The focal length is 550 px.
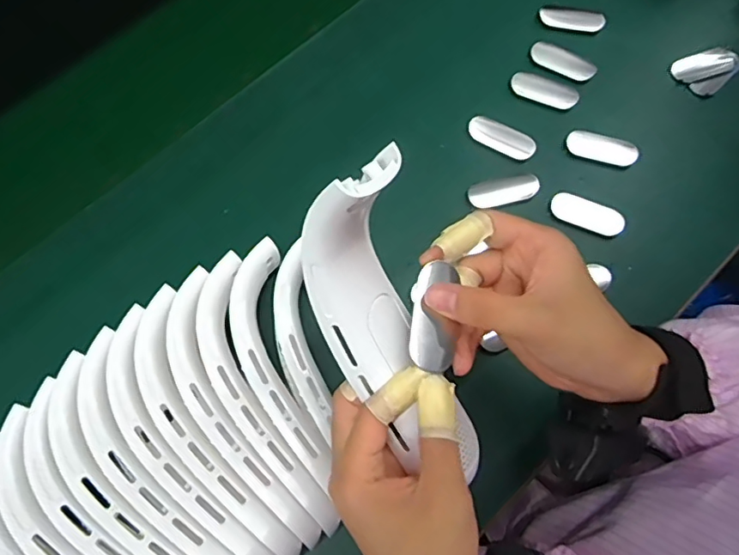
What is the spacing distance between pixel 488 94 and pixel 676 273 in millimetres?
214

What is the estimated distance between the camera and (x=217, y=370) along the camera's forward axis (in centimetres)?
36.3

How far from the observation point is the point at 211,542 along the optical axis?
0.33 meters

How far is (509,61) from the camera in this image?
492 millimetres

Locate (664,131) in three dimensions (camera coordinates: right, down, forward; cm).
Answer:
(25.1, -12.4, 46.7)

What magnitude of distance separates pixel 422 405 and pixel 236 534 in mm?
154

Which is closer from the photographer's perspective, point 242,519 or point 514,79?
point 242,519

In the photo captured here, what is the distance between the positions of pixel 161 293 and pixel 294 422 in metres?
0.13

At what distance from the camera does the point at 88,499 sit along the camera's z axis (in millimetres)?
339

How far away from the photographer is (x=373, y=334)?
0.28 meters

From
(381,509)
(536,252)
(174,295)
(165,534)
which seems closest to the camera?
(381,509)

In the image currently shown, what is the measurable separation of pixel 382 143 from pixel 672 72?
0.27 m

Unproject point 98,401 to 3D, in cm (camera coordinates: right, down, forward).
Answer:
(-17.7, 8.1, 35.9)

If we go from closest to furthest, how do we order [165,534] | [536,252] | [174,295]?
[536,252] → [165,534] → [174,295]

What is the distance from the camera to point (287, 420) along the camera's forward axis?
1.161ft

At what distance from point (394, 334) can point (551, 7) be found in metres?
0.38

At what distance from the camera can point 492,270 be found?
30.2cm

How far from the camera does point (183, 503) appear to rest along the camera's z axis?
13.31 inches

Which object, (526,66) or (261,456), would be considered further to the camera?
(526,66)

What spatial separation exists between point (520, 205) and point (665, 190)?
0.12 meters

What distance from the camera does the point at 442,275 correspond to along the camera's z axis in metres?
0.29

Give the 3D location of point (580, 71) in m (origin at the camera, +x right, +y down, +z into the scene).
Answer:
(0.189, -0.184, 0.491)

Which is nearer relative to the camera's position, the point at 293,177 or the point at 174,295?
the point at 174,295
